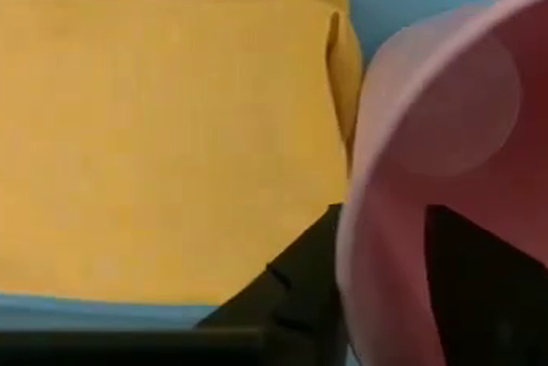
Within 5 centimeters, is the end effector aimed at the cloth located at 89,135?
A. Yes
B. No
=> B
How deep is the cloth relative to the fingertips, in the gripper's pointing direction?
A. 7.8 centimeters
B. 5.1 centimeters
=> A
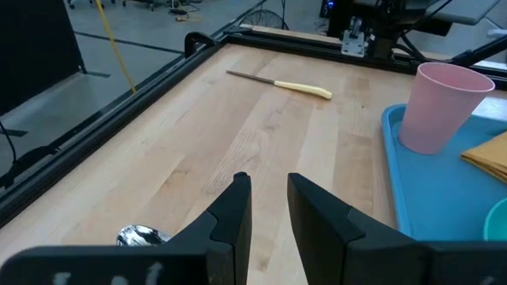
How deep is the cup located at 450,88 relative to the fingertips, in the gripper's pointing direction?
A. 21.9 centimeters
B. 10.3 centimeters
=> A
